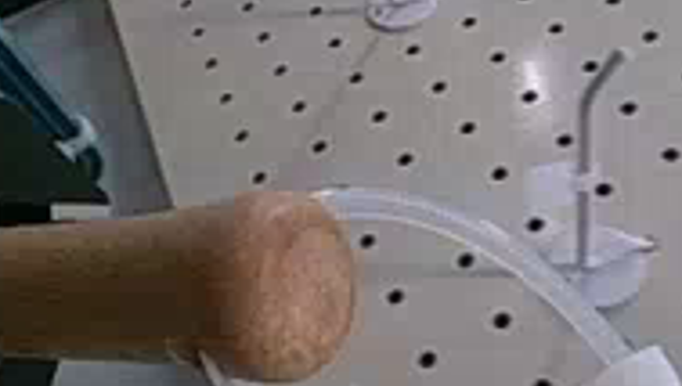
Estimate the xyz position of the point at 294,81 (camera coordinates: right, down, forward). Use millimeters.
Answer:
(-20, -51, 372)

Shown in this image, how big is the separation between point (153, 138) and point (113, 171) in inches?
1.87

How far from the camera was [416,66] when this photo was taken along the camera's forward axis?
1.158ft

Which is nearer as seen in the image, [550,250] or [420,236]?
[550,250]

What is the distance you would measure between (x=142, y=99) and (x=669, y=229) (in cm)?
25.8

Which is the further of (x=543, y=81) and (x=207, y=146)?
(x=207, y=146)

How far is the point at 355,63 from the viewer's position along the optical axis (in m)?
0.366

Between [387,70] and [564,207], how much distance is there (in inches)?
4.45

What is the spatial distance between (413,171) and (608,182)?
77 millimetres

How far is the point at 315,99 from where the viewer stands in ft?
1.182

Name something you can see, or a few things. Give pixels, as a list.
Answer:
- handle [95,286]

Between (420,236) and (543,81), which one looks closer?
(420,236)

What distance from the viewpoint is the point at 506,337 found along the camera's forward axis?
0.259 meters

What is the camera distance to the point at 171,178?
0.360 meters

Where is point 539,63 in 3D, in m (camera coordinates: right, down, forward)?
(0.085, -0.055, 0.331)

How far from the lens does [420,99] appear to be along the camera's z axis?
0.340 metres

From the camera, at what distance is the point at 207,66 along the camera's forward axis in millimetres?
401

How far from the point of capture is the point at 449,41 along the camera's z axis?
356 millimetres
